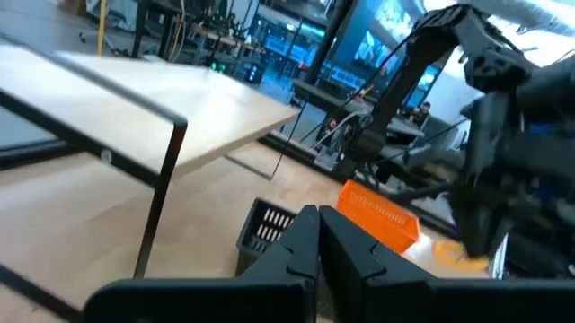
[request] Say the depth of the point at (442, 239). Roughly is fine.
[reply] About 68 cm from the camera.
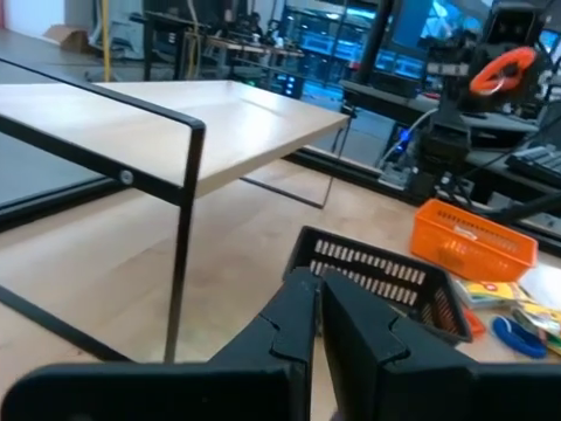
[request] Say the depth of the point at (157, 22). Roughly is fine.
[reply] About 354 cm from the camera.
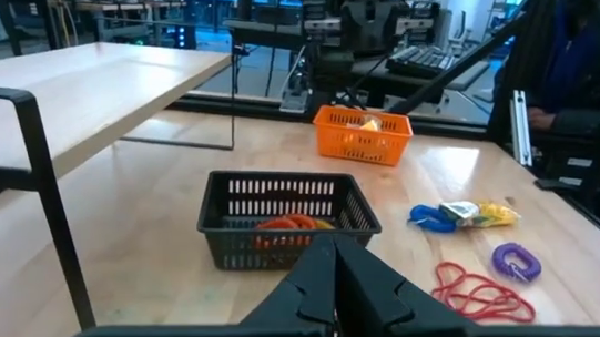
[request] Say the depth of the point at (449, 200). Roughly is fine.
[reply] About 49 cm from the camera.
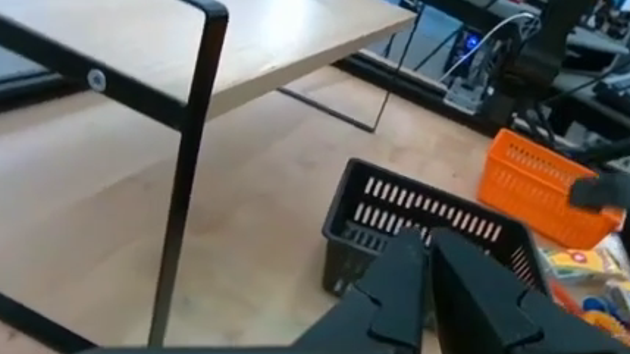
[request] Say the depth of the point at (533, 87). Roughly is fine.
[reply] About 66 cm from the camera.
